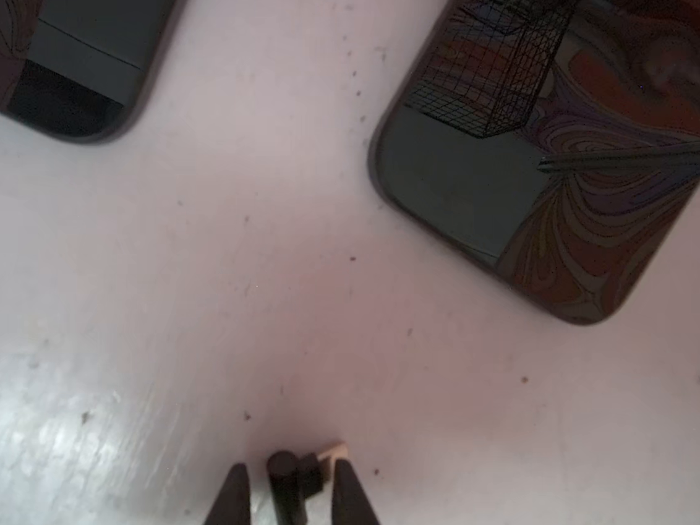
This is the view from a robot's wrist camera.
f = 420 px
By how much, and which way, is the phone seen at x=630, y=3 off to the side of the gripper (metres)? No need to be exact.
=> 0.07 m to the right, approximately.
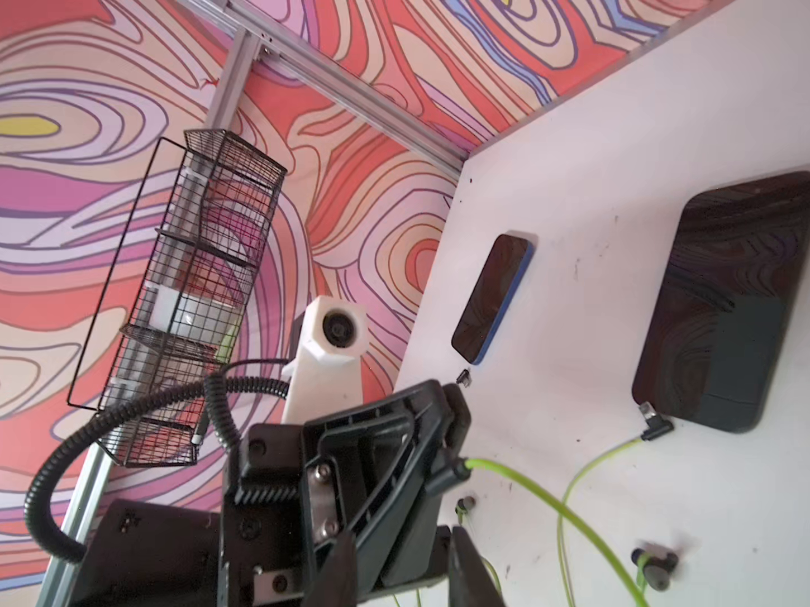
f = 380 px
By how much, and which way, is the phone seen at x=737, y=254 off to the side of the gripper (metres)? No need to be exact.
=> 0.21 m to the right, approximately.
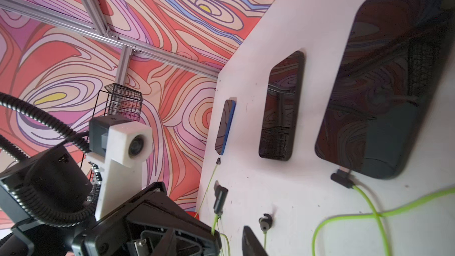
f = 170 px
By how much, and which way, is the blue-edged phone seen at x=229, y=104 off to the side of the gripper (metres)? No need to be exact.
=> 0.05 m to the right, approximately.
